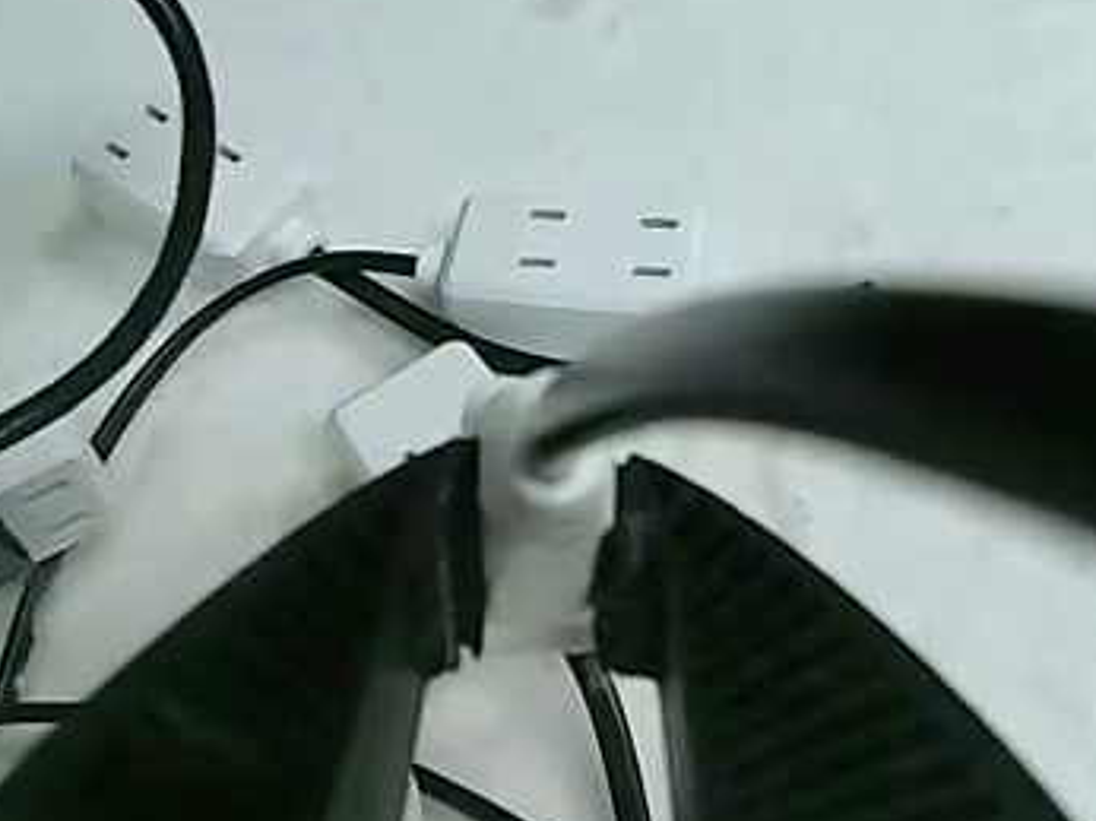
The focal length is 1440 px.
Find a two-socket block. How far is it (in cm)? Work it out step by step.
Location: (571, 252)
Endpoints: (435, 274), (695, 282)
Span in pixels = sqrt((695 - 435)^2 + (282 - 274)^2) = 260 px
Actual span: about 5.0 cm
Depth = focal length * actual span / span in pixels = 1440 * 5.0 / 260 = 27.7 cm
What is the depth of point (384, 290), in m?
0.29
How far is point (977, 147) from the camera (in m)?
0.30
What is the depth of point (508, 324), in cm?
27.5
